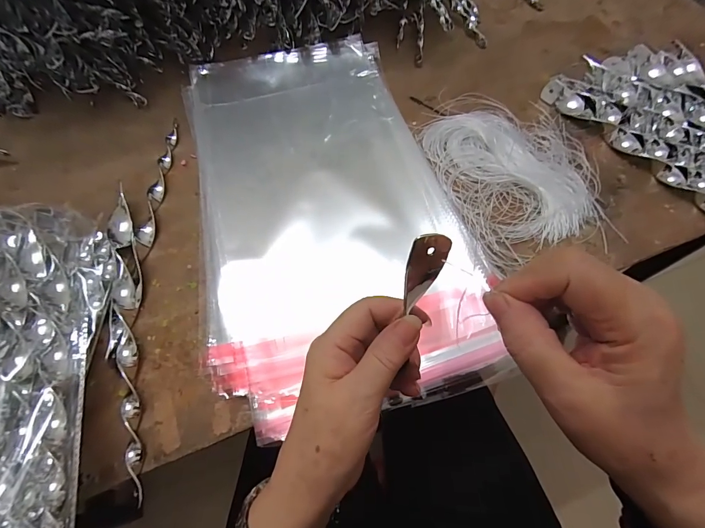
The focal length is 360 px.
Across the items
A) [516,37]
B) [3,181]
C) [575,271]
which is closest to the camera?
[575,271]

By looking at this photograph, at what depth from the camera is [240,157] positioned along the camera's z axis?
39.7cm

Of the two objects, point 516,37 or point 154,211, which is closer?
point 154,211

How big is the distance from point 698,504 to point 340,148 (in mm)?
372

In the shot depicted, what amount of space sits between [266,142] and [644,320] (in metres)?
0.371

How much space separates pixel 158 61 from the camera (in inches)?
19.31

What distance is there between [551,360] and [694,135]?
0.399 metres

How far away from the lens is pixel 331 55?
489mm

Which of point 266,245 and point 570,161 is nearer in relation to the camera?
point 266,245

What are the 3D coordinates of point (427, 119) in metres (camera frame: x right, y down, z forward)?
(0.091, -0.177, 0.444)

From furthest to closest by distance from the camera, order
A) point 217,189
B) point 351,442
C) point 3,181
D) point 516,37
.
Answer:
point 516,37
point 3,181
point 217,189
point 351,442

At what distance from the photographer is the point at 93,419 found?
11.29 inches

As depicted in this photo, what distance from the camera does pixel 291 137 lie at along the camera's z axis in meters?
0.405

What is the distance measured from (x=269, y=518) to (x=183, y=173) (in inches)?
14.10

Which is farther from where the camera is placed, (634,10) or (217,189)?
(634,10)

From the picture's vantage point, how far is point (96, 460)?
27.7 centimetres

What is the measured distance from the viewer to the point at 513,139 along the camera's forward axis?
0.408 meters

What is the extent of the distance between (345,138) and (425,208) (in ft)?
0.399

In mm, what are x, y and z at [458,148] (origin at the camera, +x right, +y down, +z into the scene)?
(121, -132, 415)

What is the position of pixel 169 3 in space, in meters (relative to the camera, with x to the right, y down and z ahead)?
(-0.226, -0.322, 0.448)

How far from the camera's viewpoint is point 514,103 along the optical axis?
0.452 metres

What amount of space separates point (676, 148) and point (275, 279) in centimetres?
44.5

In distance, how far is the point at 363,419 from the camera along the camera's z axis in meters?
0.200
